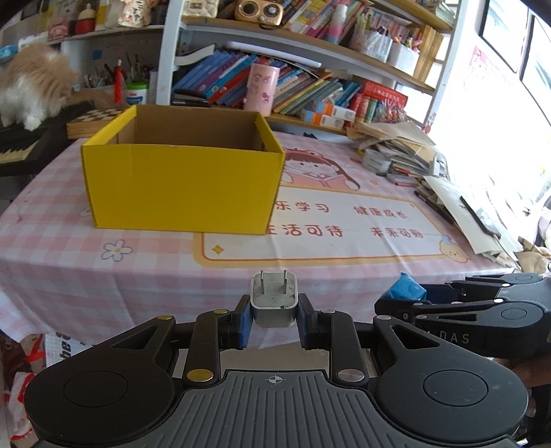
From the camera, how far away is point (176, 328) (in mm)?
90

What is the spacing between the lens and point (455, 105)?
1.047m

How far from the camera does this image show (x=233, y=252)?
1.018ft

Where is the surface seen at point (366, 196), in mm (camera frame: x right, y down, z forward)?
(193, -87, 525)

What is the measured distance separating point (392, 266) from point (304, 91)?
66.9 cm

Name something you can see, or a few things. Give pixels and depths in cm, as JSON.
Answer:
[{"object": "table", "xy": [69, 276], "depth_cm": 23.0}]

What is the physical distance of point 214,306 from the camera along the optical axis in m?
0.300

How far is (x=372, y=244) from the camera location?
38.9 cm

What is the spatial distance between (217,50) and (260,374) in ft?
2.823

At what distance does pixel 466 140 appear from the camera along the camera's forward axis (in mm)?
1174

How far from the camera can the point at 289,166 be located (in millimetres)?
553

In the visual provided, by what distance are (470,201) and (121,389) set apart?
798 millimetres

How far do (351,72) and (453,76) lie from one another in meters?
0.685

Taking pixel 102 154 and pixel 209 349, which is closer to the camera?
pixel 209 349

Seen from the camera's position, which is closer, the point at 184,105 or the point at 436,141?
the point at 184,105

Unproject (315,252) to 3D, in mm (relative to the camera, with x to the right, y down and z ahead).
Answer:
(51, 21, 343)

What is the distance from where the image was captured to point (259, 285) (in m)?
0.137

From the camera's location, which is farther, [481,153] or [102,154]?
[481,153]
